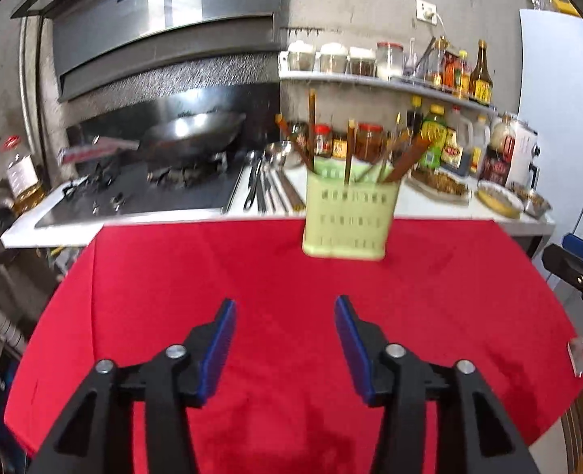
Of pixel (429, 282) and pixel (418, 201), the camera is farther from pixel (418, 201).
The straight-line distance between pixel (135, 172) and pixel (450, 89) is 111.7 centimeters.
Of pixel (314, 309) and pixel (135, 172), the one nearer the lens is pixel (314, 309).
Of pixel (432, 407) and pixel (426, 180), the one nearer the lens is pixel (432, 407).
